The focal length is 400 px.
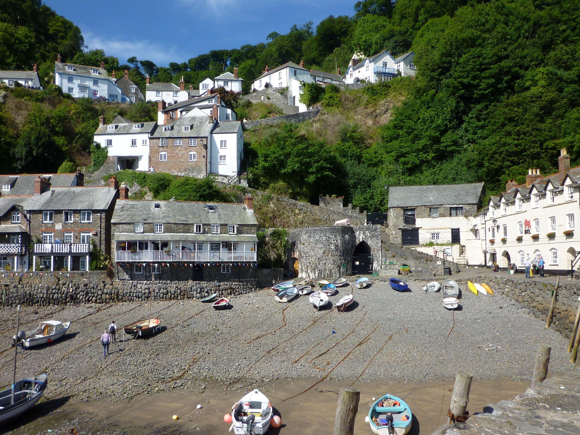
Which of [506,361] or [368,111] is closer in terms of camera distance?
[506,361]

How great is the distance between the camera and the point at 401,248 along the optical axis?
1398 inches

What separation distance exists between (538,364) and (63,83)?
70.7m

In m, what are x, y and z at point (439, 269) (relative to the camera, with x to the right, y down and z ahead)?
(12.15, 4.31, 32.20)

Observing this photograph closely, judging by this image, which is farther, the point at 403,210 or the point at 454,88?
the point at 454,88

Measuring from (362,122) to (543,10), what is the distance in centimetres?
2518

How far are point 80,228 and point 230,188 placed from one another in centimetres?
1421

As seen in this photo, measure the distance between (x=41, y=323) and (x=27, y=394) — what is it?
9084 millimetres

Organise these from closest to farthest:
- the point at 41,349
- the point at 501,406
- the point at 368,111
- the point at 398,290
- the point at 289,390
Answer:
the point at 501,406 < the point at 289,390 < the point at 41,349 < the point at 398,290 < the point at 368,111

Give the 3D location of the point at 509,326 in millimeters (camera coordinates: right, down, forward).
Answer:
(11454, 5741, 20454)

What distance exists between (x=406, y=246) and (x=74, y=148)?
4125 centimetres

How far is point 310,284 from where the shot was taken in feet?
98.9

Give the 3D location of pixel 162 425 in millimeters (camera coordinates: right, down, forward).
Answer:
(-4539, 7395, 13589)

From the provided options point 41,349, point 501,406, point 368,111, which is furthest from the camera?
point 368,111

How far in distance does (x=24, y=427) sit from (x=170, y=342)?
8152 mm

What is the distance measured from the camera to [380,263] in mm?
35088

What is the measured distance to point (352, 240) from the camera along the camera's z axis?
34.6m

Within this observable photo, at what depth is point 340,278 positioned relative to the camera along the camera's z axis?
3178cm

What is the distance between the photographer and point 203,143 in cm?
4254

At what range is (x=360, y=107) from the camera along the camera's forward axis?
5554 centimetres

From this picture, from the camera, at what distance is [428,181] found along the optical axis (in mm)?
41993

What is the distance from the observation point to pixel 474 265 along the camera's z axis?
36298 millimetres
